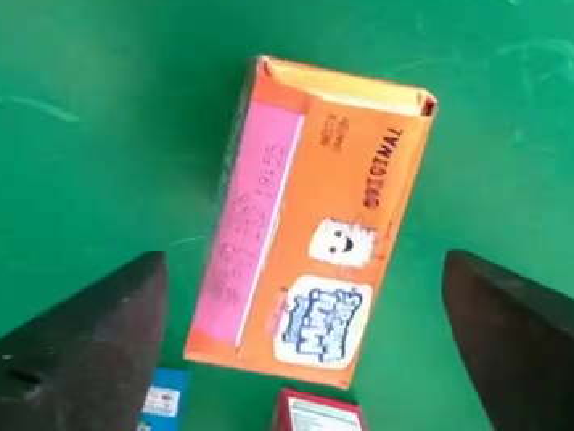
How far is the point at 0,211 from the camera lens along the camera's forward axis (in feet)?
0.775

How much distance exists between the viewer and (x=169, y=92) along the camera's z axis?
227mm

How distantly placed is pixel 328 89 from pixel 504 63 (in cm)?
15.8

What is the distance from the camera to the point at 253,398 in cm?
27.1

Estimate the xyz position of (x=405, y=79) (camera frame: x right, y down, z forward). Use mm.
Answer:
(53, -61, 233)

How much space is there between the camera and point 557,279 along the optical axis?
0.865ft

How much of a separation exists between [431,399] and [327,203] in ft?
0.662

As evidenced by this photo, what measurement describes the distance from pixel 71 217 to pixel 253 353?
0.499ft

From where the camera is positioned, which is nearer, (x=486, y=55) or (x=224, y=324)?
(x=224, y=324)

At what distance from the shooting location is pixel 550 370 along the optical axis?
0.078 meters

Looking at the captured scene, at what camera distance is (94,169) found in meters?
0.234

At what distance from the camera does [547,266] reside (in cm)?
26.1

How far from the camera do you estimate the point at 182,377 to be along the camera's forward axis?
0.844 feet

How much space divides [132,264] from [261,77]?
4.6cm

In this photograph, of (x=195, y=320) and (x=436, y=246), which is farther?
(x=436, y=246)

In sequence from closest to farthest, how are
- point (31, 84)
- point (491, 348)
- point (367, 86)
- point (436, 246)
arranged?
point (491, 348)
point (367, 86)
point (31, 84)
point (436, 246)

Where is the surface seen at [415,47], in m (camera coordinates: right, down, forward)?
(0.056, -0.074, 0.229)

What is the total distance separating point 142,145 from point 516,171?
17.3 centimetres

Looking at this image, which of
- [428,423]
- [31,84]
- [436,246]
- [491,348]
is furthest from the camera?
[428,423]

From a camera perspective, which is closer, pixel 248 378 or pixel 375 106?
pixel 375 106

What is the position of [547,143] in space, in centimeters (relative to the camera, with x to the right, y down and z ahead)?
(12.0, -3.3, 24.4)

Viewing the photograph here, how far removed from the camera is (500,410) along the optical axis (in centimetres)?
9.1

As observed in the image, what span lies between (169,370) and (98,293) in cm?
18.8
